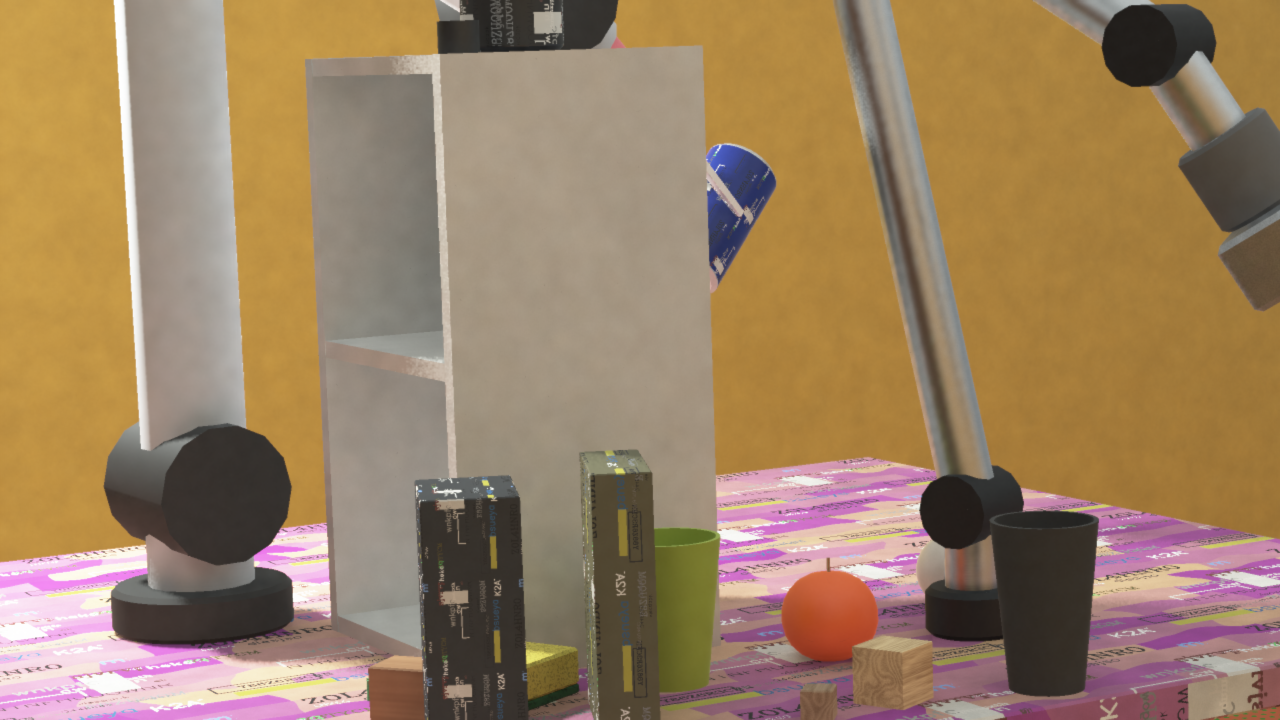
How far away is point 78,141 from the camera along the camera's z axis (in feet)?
14.460

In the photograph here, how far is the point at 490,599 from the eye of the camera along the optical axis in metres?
1.652

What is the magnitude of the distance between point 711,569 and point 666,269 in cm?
22.7

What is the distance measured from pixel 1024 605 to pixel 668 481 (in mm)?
291

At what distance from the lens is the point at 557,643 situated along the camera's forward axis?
1.907 meters

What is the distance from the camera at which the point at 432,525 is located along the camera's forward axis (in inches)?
64.67

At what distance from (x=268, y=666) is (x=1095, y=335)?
3.846 m

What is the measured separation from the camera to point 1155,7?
1.755 m

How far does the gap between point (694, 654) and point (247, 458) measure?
41.5cm

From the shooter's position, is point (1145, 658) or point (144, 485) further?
point (144, 485)

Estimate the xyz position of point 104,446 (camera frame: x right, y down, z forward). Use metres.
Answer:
(-0.878, 0.142, 4.471)

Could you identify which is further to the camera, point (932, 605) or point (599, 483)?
point (932, 605)

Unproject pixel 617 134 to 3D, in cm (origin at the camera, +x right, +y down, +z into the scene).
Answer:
(-1.6, -15.7, 189.8)

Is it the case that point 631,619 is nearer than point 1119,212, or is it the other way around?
point 631,619

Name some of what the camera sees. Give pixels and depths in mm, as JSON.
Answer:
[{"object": "cup", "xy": [1045, 597], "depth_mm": 1774}, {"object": "box", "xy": [620, 585], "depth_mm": 1703}]

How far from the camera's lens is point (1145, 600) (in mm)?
2083

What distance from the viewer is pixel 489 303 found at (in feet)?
6.101

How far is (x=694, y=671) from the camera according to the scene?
1.837 m
